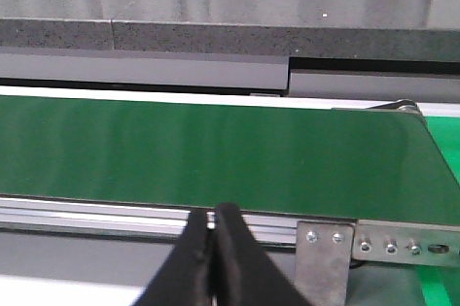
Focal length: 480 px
How far does the camera sit from the metal bracket located at [323, 242]?
(a) 5.6 inches
(b) 2.6 inches
(c) 11.7 inches
(c) 11.7 inches
Say whether the arm needs to shift left or right to align with the metal bracket located at [323, 242].
(a) left
(b) right
(b) right
